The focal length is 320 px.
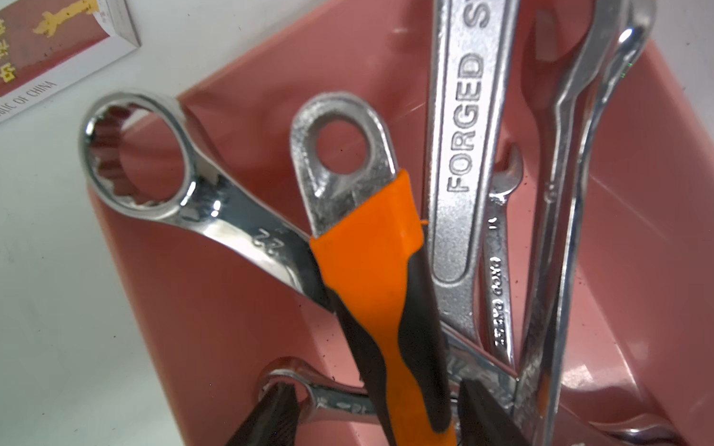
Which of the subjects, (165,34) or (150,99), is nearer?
(150,99)

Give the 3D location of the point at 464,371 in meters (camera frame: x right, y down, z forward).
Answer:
(0.035, 0.045, 0.103)

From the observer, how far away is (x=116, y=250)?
0.333ft

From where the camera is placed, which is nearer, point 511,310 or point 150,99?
point 150,99

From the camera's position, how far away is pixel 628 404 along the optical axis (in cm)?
14.1

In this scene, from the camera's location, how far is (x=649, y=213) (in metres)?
0.100

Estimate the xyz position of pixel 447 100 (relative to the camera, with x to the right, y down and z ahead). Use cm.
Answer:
(2.6, -3.3, 9.0)

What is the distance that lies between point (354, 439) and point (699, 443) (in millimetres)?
144

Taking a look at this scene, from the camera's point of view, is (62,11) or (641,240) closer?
(641,240)

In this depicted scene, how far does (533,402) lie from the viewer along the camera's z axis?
104 millimetres

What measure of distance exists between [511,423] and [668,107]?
3.47 inches

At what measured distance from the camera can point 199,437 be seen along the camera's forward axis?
0.331 feet

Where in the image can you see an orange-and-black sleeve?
(372, 288)

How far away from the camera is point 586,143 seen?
0.276ft

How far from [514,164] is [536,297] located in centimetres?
7.4

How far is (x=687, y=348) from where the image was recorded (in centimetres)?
10.4

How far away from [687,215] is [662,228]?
1.1 cm

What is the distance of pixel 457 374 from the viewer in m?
0.103
